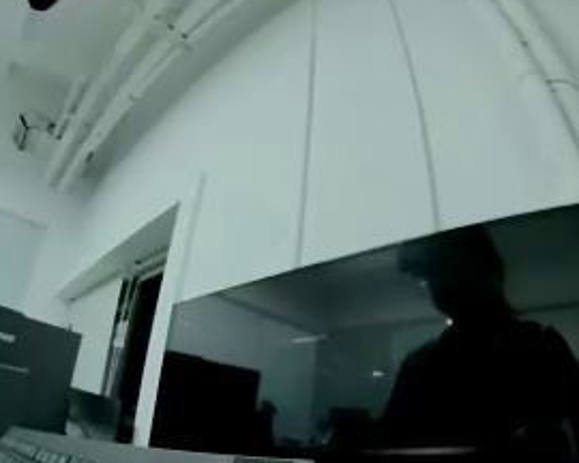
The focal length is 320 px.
Of point [125, 142] and point [292, 262], the lower depth value goes to point [292, 262].
In camera coordinates, point [294, 230] has a depth of 80 cm.
The direct distance between point [78, 301] and point [395, 151] works out to 268 cm.
